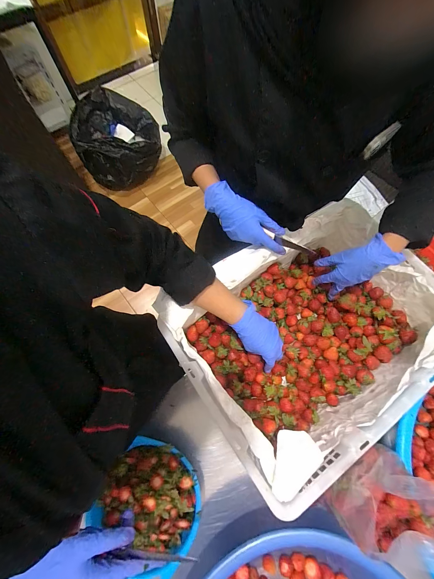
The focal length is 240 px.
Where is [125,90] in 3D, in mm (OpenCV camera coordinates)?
(-654, -1430, 1719)

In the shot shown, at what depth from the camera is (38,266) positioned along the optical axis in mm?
349

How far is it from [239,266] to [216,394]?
0.747 ft

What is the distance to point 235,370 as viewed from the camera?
1.580 ft

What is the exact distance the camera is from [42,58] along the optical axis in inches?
49.38

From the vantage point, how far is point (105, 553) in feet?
0.932

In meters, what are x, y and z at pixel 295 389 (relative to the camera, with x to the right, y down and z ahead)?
(0.165, 0.210, 0.505)

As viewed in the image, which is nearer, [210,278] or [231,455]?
[210,278]

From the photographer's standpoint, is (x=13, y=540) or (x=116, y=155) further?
(x=116, y=155)

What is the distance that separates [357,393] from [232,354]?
25.7 cm

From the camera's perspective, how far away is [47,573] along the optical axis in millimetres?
262

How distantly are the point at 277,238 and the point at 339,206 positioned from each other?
141 millimetres

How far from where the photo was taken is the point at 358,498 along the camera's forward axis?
0.980 feet

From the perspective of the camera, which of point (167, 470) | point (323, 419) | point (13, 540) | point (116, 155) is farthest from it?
point (116, 155)

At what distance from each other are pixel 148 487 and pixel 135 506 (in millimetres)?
31

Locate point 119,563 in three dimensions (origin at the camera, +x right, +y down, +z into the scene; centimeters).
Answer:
(-11.7, 32.9, 28.8)

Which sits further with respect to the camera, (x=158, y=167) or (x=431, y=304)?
(x=158, y=167)

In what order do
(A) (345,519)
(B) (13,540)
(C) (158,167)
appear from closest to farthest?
(B) (13,540), (A) (345,519), (C) (158,167)

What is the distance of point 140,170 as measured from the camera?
148.0cm

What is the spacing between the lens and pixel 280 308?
1.795 ft

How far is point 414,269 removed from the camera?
0.463m

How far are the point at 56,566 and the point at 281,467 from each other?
0.296 metres

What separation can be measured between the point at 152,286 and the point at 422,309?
0.533 meters
